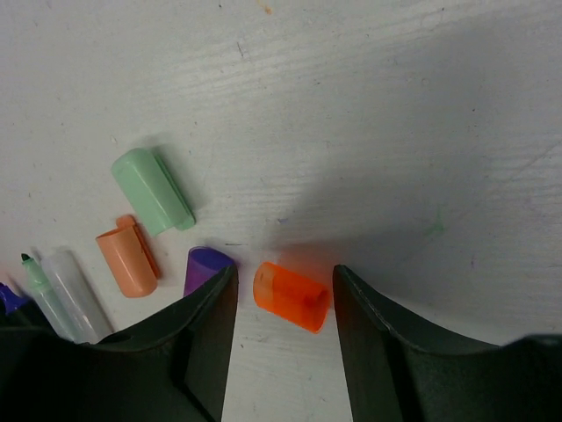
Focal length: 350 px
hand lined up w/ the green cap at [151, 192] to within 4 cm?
no
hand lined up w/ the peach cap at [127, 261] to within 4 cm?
no
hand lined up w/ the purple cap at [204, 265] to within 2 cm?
no
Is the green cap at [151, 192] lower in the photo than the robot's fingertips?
no
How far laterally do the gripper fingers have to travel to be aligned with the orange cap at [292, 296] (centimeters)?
right 0.3 cm
